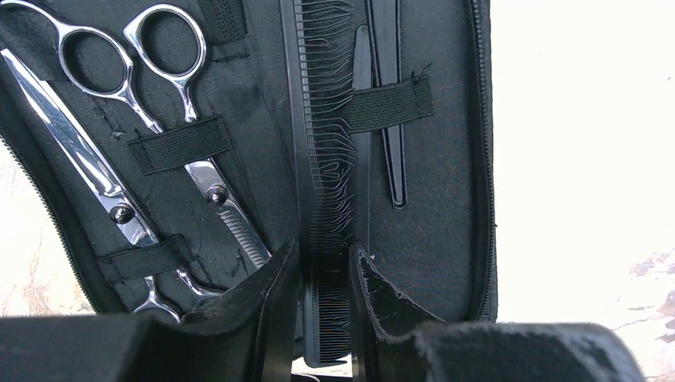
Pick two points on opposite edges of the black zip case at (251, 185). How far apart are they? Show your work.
Real size ≈ 19.8 cm
Edge pixels: (34, 185), (492, 185)
Size in the image = 492 - 34 = 458 px
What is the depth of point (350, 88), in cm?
13.3
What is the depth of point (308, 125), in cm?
13.5
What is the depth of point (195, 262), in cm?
16.7
